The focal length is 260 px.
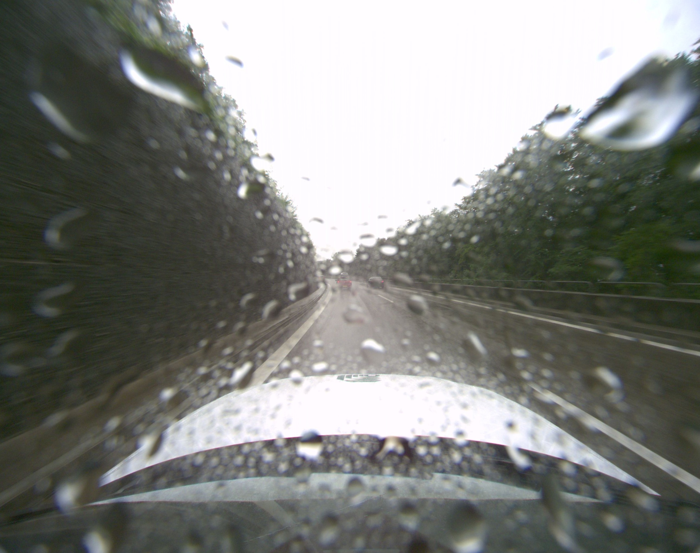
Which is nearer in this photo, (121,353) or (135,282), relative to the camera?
(121,353)

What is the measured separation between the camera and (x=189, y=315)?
16.5ft

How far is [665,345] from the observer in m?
5.44

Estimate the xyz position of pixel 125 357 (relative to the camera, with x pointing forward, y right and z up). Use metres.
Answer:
(3.53, -3.09, -1.10)

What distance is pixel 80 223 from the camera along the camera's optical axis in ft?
11.4

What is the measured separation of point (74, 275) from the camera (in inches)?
127

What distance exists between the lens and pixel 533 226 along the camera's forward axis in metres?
24.6

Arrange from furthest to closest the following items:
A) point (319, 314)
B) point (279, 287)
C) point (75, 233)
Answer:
point (279, 287) → point (319, 314) → point (75, 233)

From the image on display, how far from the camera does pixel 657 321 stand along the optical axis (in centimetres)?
690

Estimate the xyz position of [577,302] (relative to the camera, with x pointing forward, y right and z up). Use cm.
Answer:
(941, 800, -97)

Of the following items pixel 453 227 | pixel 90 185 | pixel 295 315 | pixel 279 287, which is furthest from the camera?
pixel 453 227

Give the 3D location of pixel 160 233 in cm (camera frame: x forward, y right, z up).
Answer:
(489, -362, 76)

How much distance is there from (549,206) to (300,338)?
28.8m

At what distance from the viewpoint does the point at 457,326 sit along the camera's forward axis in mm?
7752

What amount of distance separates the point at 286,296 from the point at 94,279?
8.66 m

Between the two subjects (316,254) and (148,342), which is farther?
(316,254)

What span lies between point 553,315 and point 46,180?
1287 cm

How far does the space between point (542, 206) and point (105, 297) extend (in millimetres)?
30734

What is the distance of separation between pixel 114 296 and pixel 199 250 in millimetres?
2548

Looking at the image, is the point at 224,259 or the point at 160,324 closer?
the point at 160,324

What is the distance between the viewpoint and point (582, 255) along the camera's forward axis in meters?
20.1

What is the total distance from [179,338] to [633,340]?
965 cm

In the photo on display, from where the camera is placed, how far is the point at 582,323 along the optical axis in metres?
8.02
